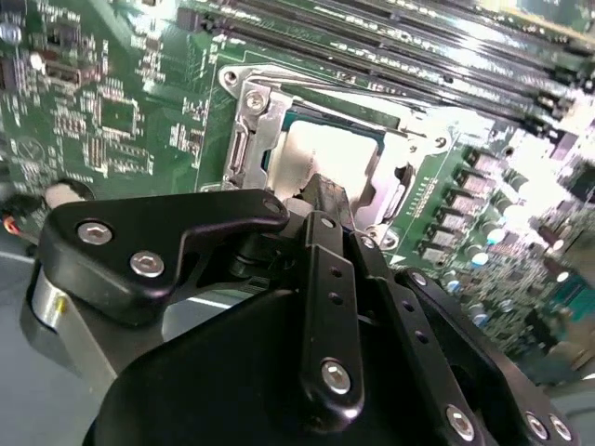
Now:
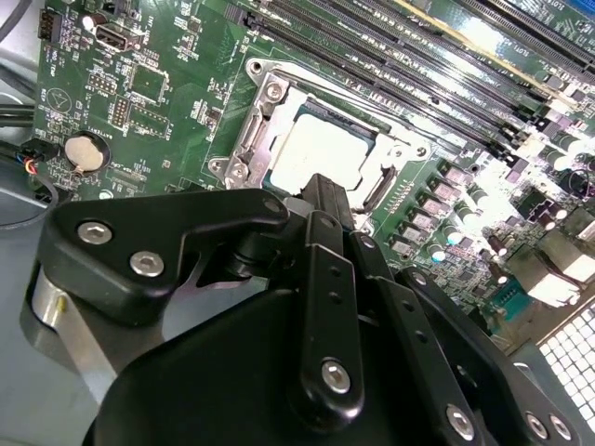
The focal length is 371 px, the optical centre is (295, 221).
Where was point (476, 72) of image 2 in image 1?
[495, 36]
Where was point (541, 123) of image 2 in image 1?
[588, 83]
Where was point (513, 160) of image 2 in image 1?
[557, 135]
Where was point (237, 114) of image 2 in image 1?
[220, 134]
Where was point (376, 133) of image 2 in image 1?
[382, 129]
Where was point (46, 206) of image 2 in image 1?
hidden
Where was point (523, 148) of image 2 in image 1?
[569, 118]
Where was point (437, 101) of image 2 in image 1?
[450, 80]
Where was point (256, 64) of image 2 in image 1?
[230, 74]
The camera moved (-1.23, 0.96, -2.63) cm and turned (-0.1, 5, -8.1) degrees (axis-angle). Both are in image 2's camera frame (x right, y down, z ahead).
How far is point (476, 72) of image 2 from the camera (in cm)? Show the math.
In image 1: (495, 36)
Lens distortion: small
With the camera's turn undone = (495, 36) rotated by (0.1, -5, 8.1) degrees = (478, 70)
Parallax in x = 478 - 476 = 2 px, too small to triangulate
Depth: about 17.1 cm
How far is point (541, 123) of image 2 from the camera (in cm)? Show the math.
In image 1: (588, 83)
Lens distortion: small
With the camera's turn undone = (588, 83) rotated by (0.1, -5, 8.1) degrees = (554, 129)
Parallax in x = 554 - 541 = 13 px
Pixels from centre = 554 - 295 = 259 px
Depth = (focal length * move right - pixels from centre * move ahead) / parallax = (371 * (-1.23) - 259 * (-2.63)) / 13 = (-456.33 - (-681.17)) / 13 = 224.84 / 13 = 17.3 cm
